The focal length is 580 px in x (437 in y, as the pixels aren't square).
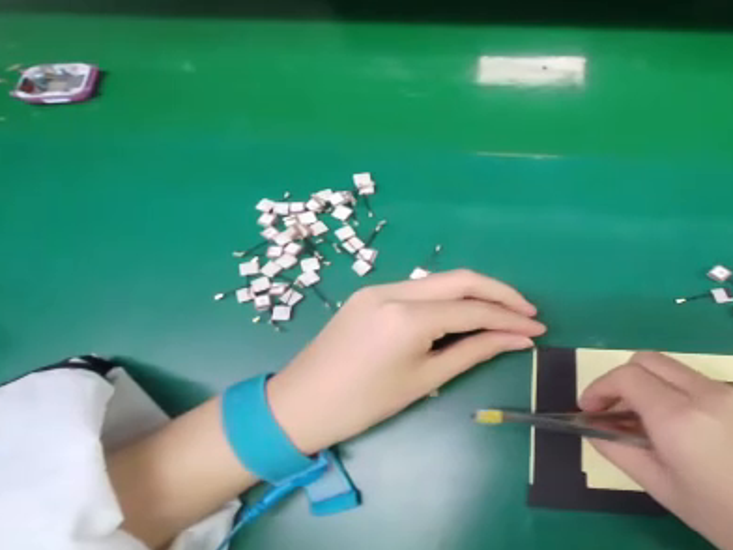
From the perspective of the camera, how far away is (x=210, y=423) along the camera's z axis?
24.9 centimetres

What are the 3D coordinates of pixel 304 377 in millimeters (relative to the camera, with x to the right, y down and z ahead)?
(-22, 52, 243)

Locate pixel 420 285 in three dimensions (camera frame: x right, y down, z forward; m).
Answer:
(0.024, 0.005, 0.242)

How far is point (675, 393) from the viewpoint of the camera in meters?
0.200

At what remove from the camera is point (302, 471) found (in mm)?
252

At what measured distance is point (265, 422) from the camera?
0.239 meters

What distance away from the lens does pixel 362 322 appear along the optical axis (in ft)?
0.759

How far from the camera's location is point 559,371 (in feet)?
0.865

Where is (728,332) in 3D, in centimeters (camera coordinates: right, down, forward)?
(17.1, 3.6, 25.3)

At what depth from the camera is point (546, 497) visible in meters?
0.247

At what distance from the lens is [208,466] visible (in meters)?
0.242

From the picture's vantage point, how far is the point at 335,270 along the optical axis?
308 millimetres
